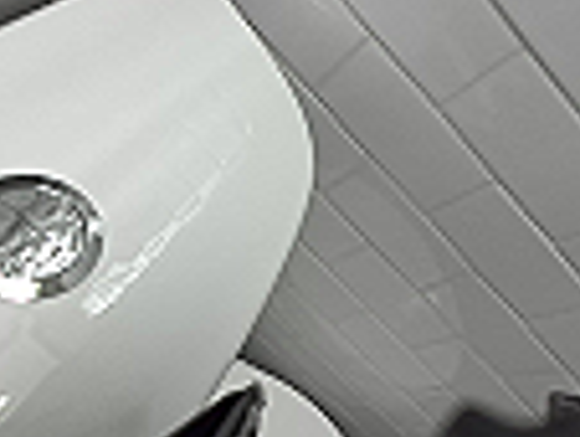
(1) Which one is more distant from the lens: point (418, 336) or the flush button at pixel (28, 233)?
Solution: Point (418, 336), it's more distant.
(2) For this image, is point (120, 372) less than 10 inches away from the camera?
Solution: Yep.
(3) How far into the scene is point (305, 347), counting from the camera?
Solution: The camera is 27.1 inches from point (305, 347).
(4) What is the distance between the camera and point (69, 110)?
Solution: Estimated at 9.6 inches.
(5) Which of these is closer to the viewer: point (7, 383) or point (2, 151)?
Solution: point (7, 383)
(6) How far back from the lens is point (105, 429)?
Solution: It's 8.1 inches away.
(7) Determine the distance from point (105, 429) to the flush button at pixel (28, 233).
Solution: The distance is about 3.7 inches.
